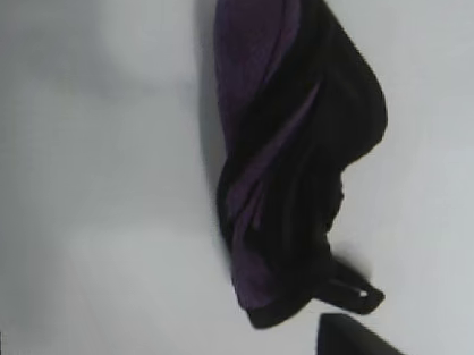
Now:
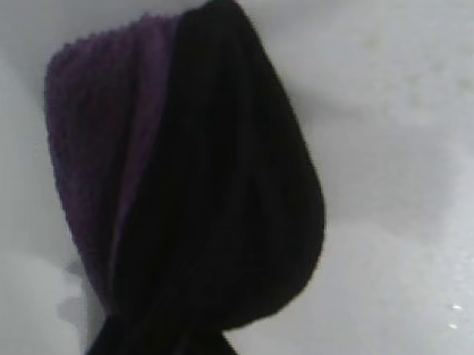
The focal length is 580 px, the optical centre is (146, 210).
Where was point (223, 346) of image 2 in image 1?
on the gripper
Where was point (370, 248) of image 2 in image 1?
out of view
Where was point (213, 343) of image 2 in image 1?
on the gripper
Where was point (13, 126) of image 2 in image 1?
out of view
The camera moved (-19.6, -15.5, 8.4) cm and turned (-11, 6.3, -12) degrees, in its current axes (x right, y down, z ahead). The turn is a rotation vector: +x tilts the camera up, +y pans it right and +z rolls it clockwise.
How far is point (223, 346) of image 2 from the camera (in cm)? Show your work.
In image 1: it moves with the camera, so can't triangulate
Estimated depth ≈ 10.3 cm
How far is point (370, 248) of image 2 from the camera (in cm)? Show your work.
In image 1: out of view, so can't triangulate
Estimated depth ≈ 14.5 cm
